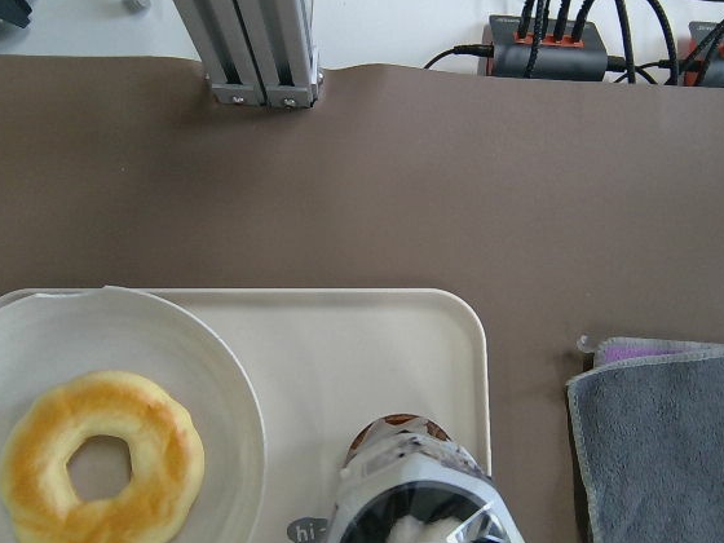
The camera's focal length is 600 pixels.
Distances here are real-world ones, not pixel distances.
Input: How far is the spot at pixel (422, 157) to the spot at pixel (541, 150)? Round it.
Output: Somewhere around 8 cm.
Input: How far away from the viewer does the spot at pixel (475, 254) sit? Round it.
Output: Approximately 38 cm.
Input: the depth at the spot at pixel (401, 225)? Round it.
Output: It's about 38 cm away.
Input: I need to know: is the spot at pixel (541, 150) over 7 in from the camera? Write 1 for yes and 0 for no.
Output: 1
